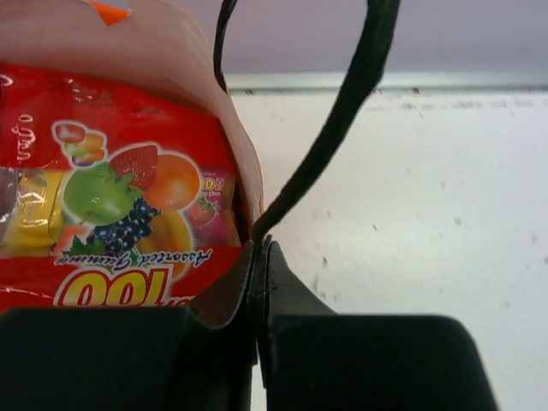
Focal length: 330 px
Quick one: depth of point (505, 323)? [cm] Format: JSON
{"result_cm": 37.2}
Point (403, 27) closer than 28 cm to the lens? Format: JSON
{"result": false}
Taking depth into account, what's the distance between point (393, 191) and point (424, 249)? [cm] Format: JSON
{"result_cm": 7.6}
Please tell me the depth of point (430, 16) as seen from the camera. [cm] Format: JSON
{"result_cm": 34.5}
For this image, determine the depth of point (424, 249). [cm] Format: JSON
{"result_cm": 38.6}
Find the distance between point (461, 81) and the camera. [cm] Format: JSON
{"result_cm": 42.4}
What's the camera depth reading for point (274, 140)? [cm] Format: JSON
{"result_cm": 40.7}
